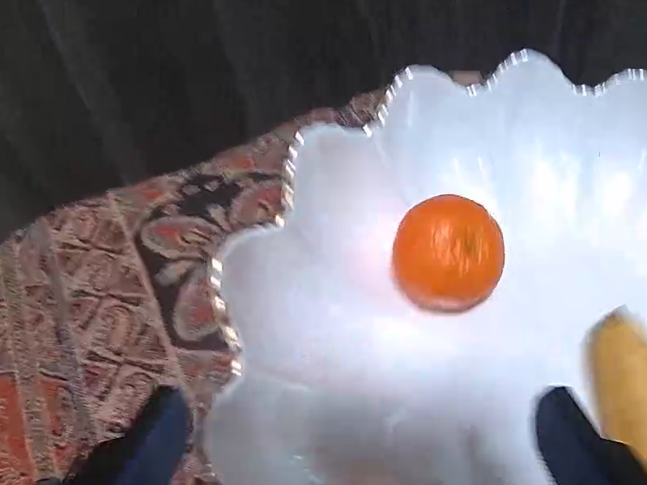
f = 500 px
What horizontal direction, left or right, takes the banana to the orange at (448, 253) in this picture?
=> left
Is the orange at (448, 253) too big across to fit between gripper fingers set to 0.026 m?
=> yes
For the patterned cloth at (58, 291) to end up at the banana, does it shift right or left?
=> right
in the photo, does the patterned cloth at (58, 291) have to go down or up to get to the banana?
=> down
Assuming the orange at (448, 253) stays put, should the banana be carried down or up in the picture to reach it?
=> up
